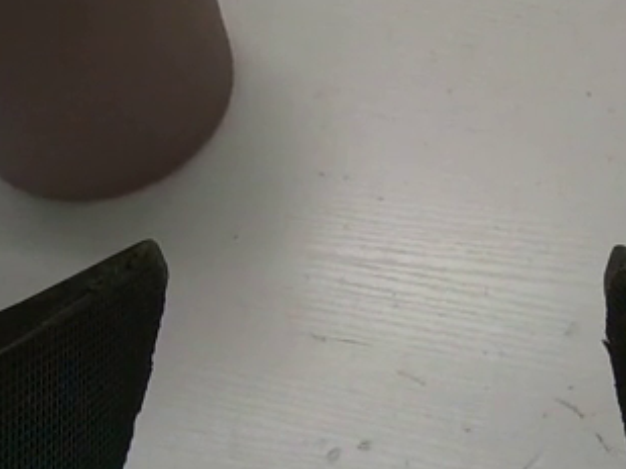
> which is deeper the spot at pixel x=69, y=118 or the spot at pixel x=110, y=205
The spot at pixel x=110, y=205.
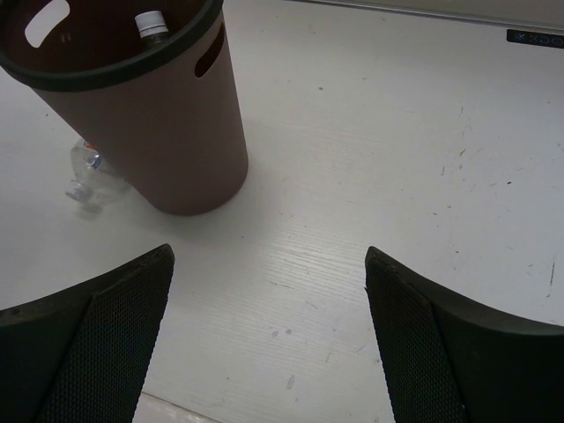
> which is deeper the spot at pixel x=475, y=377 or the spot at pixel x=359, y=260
The spot at pixel x=359, y=260.
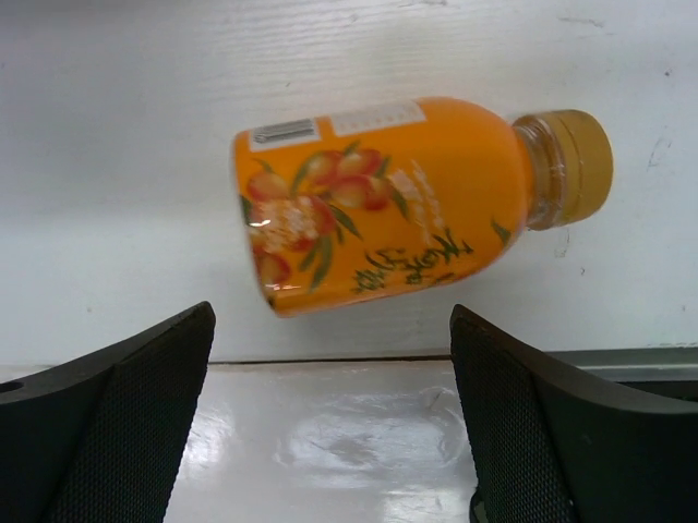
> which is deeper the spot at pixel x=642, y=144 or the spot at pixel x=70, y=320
The spot at pixel x=70, y=320.
